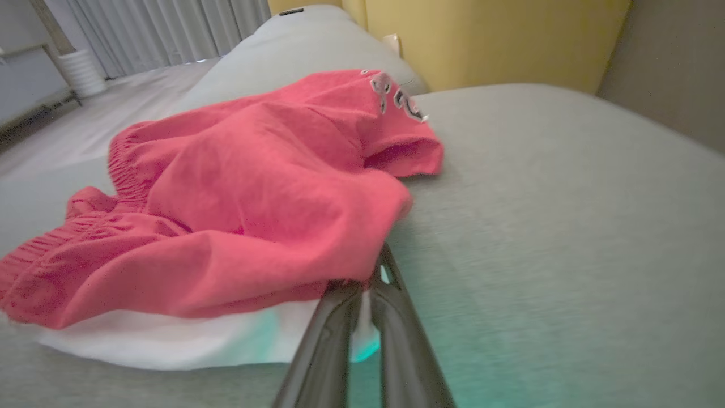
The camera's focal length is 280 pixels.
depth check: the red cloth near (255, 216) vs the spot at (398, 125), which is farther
The spot at (398, 125), it's more distant.
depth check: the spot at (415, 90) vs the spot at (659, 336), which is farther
The spot at (415, 90), it's more distant.
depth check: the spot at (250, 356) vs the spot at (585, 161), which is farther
The spot at (585, 161), it's more distant.
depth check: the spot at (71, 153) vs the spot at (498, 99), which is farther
The spot at (71, 153), it's more distant.
